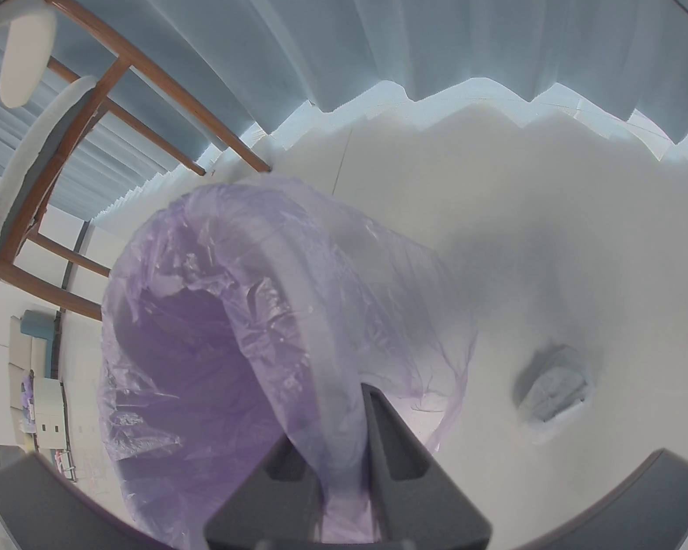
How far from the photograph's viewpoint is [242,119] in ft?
1.860

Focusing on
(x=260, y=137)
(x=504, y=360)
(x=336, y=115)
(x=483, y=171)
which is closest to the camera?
(x=504, y=360)

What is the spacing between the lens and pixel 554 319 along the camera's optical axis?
0.212 meters

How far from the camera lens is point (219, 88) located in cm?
45.9

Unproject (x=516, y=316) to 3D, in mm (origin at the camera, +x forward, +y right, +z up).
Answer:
(232, 209, -50)

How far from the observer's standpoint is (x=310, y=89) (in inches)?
15.43

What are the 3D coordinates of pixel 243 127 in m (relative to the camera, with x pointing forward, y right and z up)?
(0.588, -0.305, 0.446)

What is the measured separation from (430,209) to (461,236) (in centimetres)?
6.1

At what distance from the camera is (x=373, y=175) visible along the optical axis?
1.214 feet

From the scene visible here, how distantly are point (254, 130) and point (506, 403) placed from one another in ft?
2.781

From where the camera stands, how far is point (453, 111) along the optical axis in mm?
341

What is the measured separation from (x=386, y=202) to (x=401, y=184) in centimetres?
4.1

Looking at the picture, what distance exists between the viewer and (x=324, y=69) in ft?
1.143

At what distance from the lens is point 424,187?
325 millimetres

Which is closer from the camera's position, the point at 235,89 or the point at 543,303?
the point at 543,303

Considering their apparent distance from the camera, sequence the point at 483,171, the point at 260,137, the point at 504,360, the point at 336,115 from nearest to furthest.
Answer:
the point at 504,360
the point at 483,171
the point at 336,115
the point at 260,137

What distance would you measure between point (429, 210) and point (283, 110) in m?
0.443

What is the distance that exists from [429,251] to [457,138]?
21.4 centimetres

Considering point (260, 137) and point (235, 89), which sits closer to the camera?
point (235, 89)

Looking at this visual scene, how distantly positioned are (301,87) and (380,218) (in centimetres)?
41.6

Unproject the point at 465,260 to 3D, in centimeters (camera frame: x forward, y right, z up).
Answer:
(27.4, 15.7, 1.9)

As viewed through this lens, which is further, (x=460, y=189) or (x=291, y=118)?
(x=291, y=118)

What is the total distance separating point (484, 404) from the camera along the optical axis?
21.3 cm
